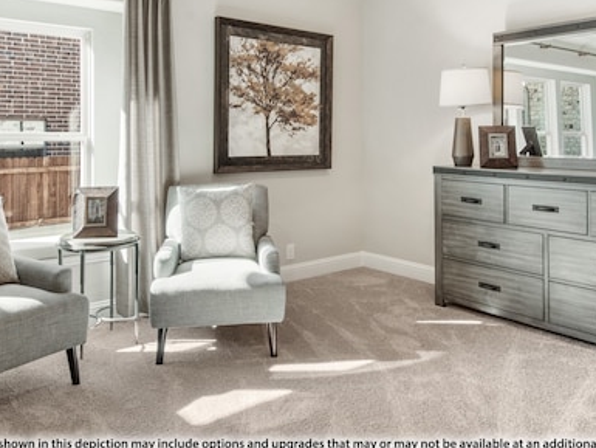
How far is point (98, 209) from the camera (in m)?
3.246
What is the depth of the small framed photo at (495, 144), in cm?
391.2
